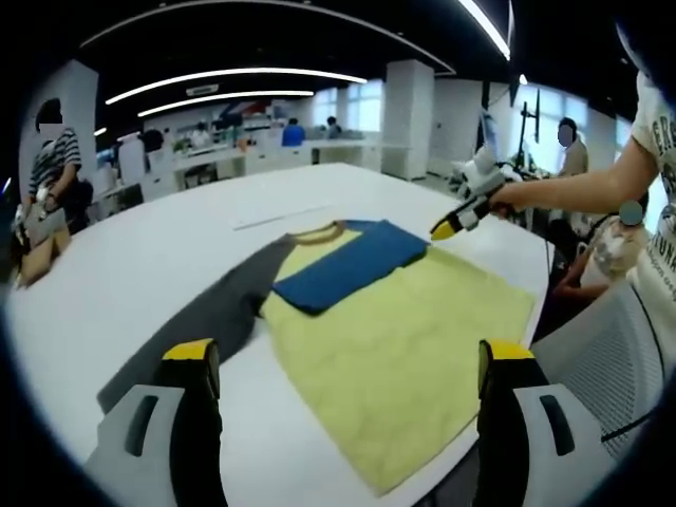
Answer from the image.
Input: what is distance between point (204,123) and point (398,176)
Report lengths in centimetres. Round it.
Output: 521 centimetres
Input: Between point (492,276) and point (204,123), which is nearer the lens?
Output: point (492,276)
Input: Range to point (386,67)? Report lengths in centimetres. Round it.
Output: 372 centimetres
